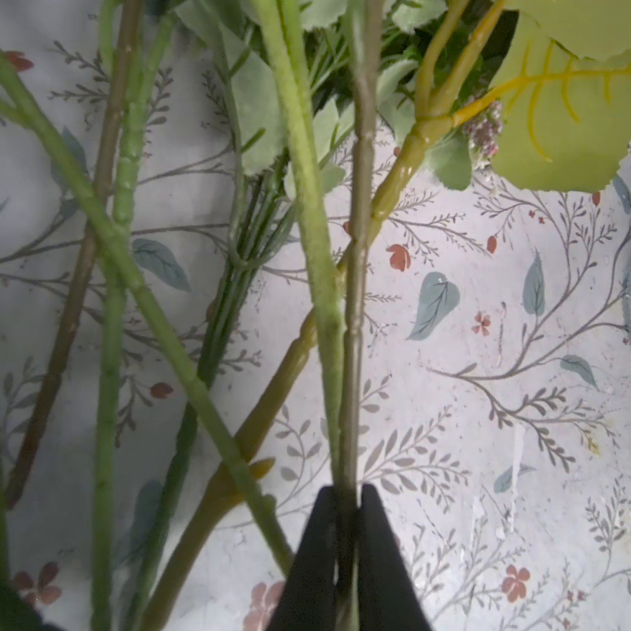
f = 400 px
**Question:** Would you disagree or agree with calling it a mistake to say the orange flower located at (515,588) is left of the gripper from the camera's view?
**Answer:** agree

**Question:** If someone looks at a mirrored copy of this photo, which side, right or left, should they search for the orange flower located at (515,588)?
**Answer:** left

